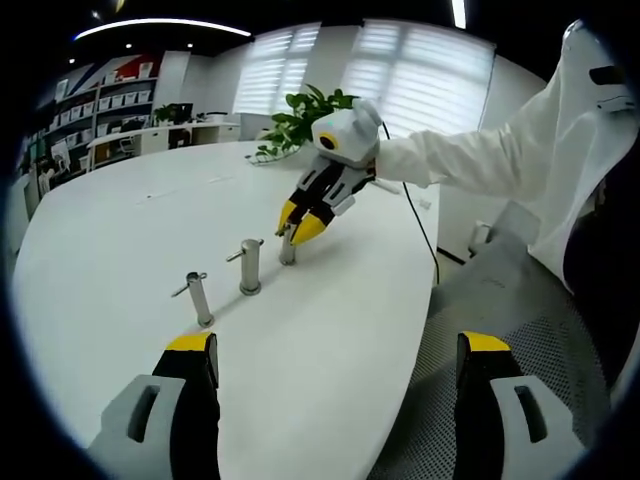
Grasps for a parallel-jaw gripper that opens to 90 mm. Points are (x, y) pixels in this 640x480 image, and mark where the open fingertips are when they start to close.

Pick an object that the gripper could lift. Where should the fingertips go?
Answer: [[170, 311], [216, 290]]

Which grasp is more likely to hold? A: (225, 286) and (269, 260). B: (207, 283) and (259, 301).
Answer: A

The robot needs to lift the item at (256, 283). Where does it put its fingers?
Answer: [[234, 294], [260, 250]]

